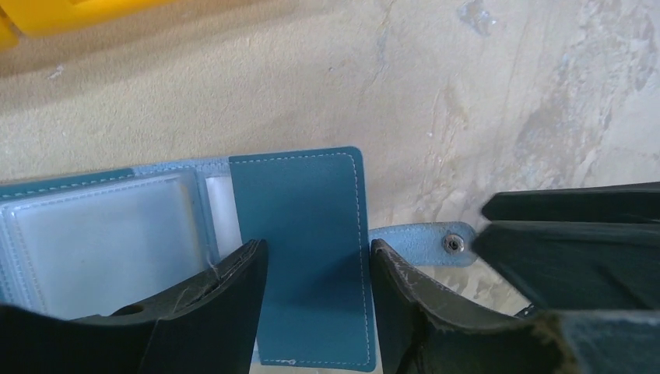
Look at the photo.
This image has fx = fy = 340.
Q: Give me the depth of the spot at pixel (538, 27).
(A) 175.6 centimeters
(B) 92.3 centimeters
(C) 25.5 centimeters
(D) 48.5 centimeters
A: C
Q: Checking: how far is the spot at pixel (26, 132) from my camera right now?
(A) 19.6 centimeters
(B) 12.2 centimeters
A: B
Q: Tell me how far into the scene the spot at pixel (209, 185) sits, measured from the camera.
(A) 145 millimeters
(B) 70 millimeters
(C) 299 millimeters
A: A
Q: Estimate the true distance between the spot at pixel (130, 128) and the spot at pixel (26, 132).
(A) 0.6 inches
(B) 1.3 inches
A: B
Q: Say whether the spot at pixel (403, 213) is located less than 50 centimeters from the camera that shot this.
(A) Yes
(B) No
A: A
